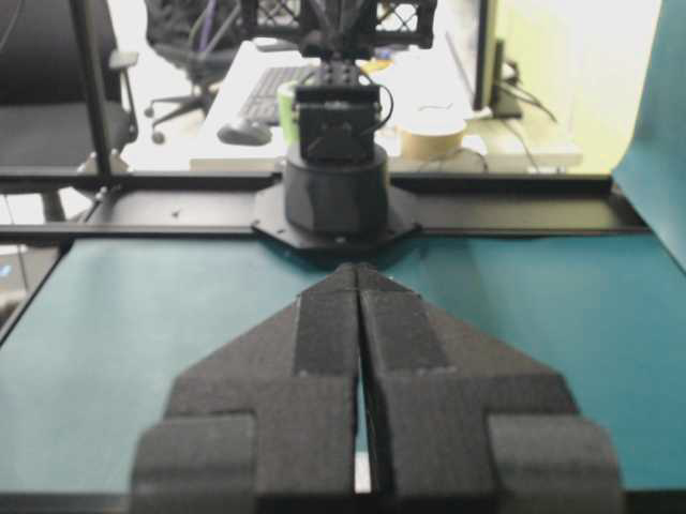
Prompt: How far into the scene is the spot at (664, 408), counting from the camera (cm)? Tell me briefly.
Response: The distance from the camera to the spot at (664, 408) is 45.9 cm.

Prompt: Given 78 cm, is the spot at (64, 148) nearer the camera than that?
Response: No

Prompt: In three-dimensional space, how far apart are the spot at (18, 470) and the spot at (47, 106) (cm)? Tell me briefly.
Response: The estimated distance from the spot at (47, 106) to the spot at (18, 470) is 165.0 cm.

